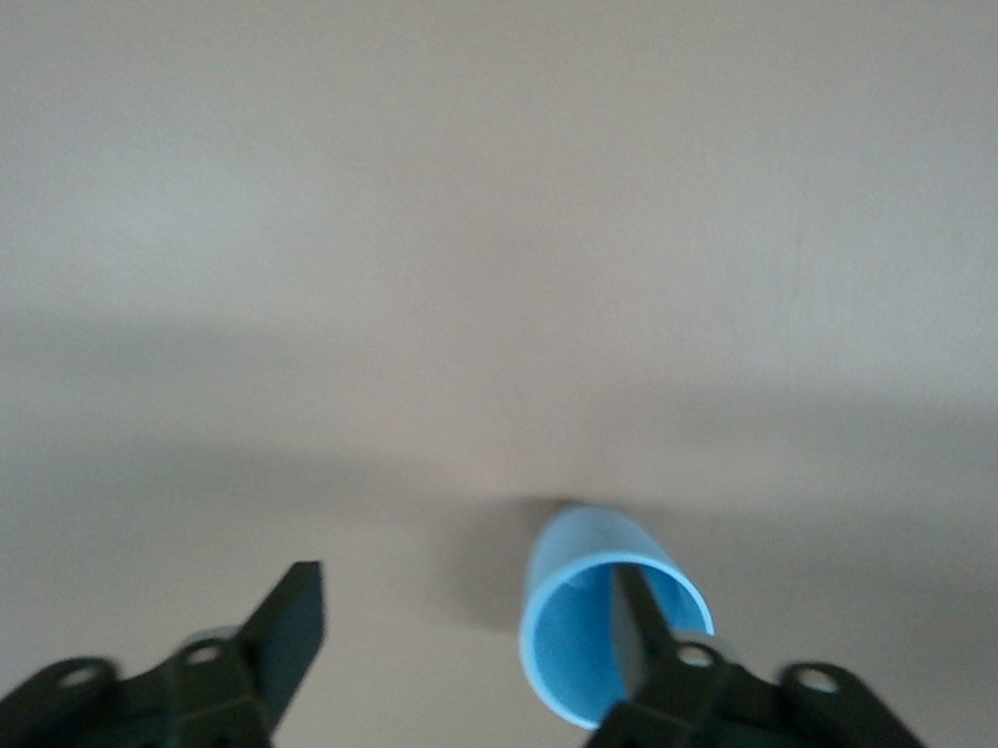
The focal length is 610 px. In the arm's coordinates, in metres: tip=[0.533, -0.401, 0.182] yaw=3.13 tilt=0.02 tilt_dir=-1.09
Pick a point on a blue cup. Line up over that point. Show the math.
Blue cup: pixel (566, 642)
Going straight down, the gripper lands at: (488, 466)
Error right in the picture ≈ 0.038 m
Error up in the picture ≈ -0.075 m
Picture right, in the arm's axes = (cos(yaw), sin(yaw)) = (cos(3.13), sin(3.13)) = (-1.000, 0.012)
Picture up, in the arm's axes = (-sin(yaw), cos(yaw)) = (-0.012, -1.000)
Move = error right × picture right + error up × picture up = 0.038 × (-1.000, 0.012) + (-0.075) × (-0.012, -1.000) = (-0.037, 0.075) m
New position = tip + move = (0.533, -0.401) + (-0.037, 0.075) = (0.496, -0.326) m
Length of the move = √((-0.037)² + 0.075²) = 0.084 m
Lined up already (within 0.02 m)? 0.084 ≥ 0.02, so no
